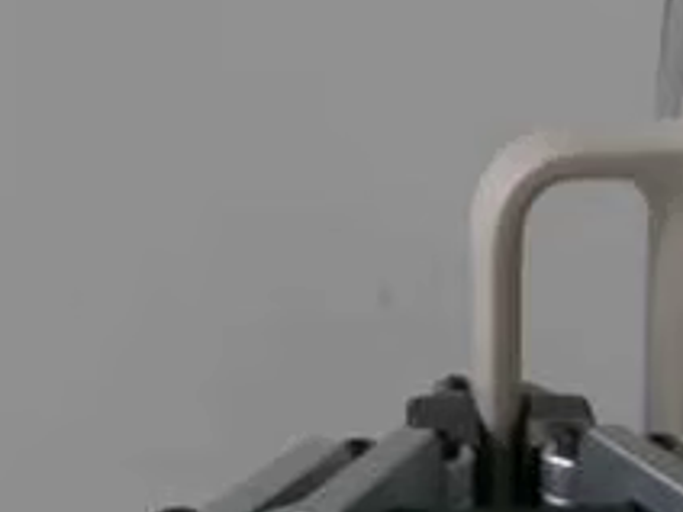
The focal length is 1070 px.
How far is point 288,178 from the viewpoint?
52.5 centimetres

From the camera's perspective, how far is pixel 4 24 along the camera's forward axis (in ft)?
1.700

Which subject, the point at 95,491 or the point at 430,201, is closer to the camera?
the point at 430,201

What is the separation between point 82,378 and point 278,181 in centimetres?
14.3

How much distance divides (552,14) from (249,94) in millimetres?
151

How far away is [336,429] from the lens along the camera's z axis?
55.6cm

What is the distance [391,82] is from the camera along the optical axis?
20.08 inches

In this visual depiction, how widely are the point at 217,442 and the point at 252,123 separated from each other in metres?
0.165

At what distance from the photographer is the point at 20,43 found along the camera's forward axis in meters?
0.519

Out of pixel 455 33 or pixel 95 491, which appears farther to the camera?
pixel 95 491

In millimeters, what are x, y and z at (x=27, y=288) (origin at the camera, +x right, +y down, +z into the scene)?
(-155, 15, 548)

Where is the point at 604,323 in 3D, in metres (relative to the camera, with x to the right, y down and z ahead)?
(0.133, 0.034, 0.532)

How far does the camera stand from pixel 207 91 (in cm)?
51.8

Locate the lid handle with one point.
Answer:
[678, 259]

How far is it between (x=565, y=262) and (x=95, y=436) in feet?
0.836

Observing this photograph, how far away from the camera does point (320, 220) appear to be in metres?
0.529

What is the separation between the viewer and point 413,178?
1.708ft
